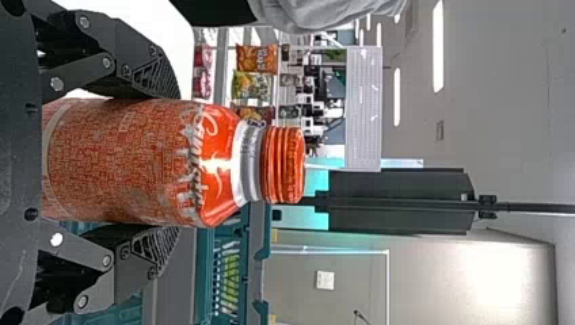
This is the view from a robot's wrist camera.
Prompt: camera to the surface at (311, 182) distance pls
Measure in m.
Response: Approximately 2.252 meters.

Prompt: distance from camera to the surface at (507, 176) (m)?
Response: Approximately 2.548 meters.

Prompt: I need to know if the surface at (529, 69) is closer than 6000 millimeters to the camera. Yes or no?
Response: Yes.

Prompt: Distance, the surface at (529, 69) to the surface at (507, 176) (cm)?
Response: Approximately 90.0 centimeters.

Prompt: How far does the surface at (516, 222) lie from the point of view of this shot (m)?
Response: Approximately 2.401 meters.

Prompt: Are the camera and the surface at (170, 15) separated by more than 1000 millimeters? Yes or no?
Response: No.

